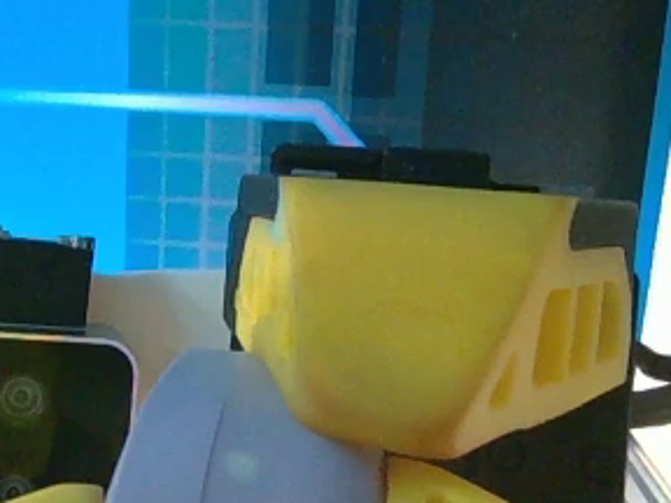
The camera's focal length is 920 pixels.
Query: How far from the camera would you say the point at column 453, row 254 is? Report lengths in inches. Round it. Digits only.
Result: 3
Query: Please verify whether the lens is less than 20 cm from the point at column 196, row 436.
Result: Yes
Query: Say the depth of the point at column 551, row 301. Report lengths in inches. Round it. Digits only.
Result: 4
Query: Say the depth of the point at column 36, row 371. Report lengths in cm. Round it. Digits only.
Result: 16
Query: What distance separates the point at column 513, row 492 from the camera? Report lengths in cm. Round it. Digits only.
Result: 16
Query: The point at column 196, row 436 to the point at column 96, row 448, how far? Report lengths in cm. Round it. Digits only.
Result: 9
